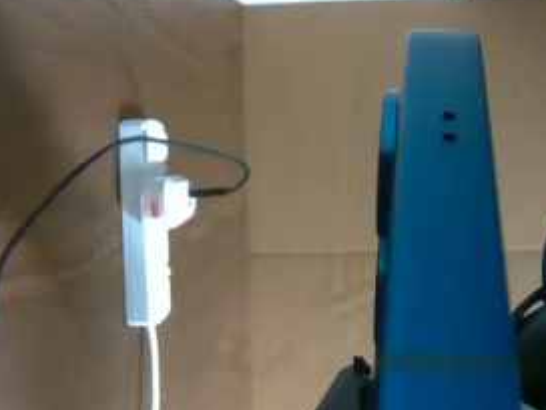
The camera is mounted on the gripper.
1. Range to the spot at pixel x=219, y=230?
97 centimeters
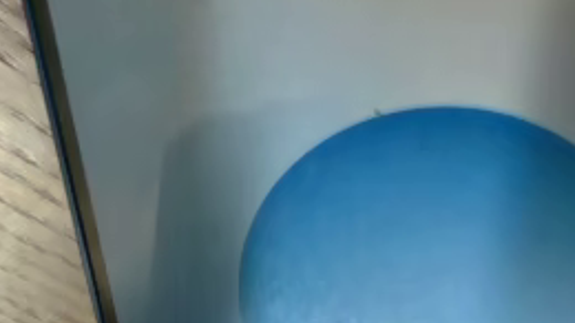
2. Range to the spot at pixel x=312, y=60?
7 centimeters
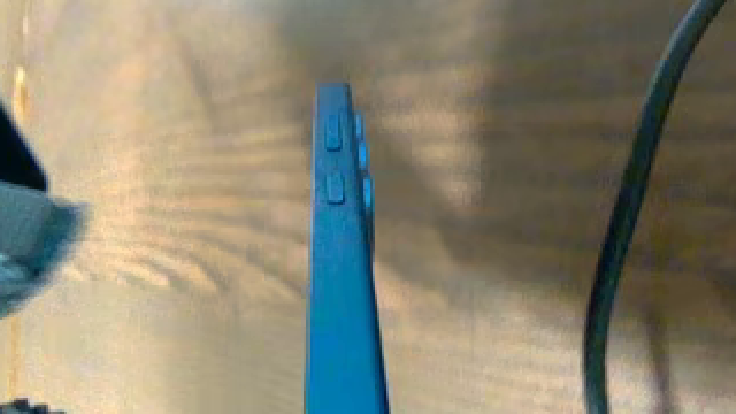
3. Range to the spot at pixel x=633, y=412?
16 centimeters
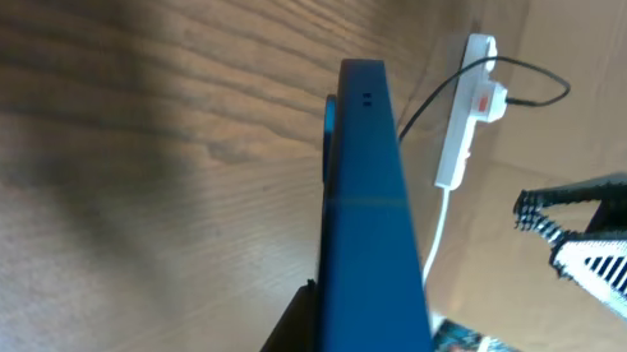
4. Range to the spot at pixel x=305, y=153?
27 centimeters
